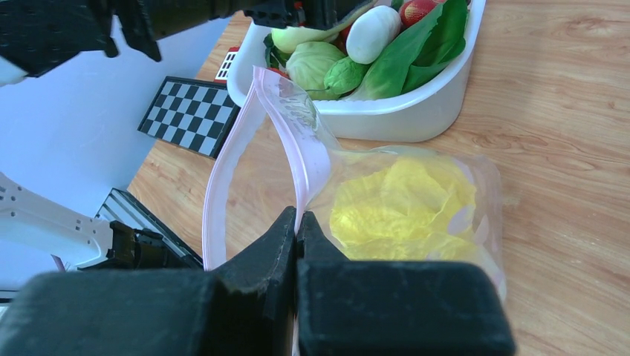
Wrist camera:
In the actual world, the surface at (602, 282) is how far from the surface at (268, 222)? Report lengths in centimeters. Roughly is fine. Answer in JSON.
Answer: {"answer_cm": 43}
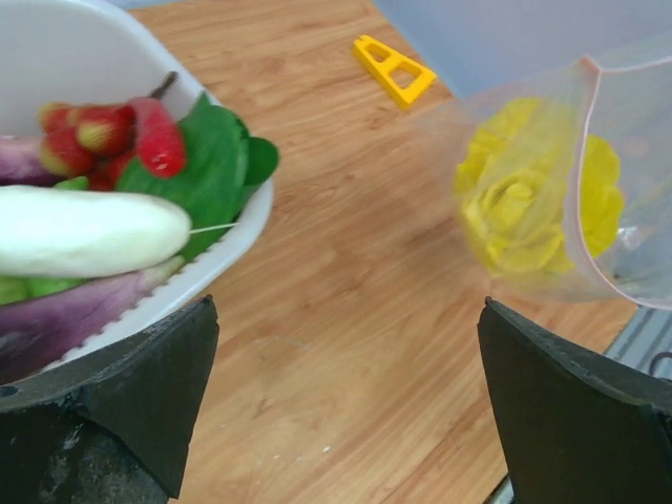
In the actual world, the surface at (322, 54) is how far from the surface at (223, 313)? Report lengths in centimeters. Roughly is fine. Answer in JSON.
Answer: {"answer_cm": 42}
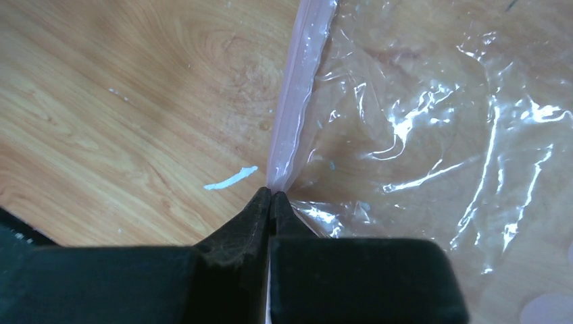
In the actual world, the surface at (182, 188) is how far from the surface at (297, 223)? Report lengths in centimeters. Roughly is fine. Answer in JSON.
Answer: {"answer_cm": 9}
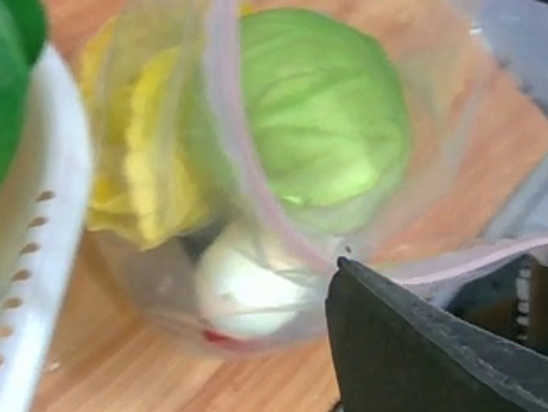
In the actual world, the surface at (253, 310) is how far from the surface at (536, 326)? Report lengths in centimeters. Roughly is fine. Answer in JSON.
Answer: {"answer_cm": 22}
